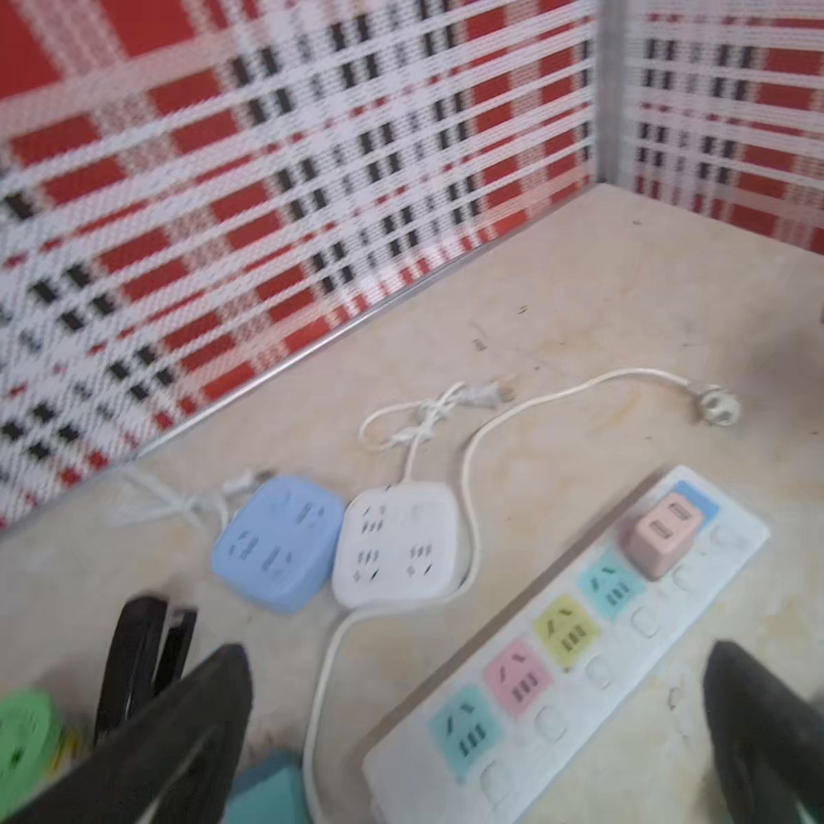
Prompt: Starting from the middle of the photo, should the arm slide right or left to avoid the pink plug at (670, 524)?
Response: left

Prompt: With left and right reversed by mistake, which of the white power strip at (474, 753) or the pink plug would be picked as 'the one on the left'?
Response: the pink plug

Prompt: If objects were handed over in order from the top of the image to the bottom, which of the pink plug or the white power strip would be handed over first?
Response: the pink plug

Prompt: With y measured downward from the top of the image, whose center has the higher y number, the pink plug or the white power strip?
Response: the white power strip

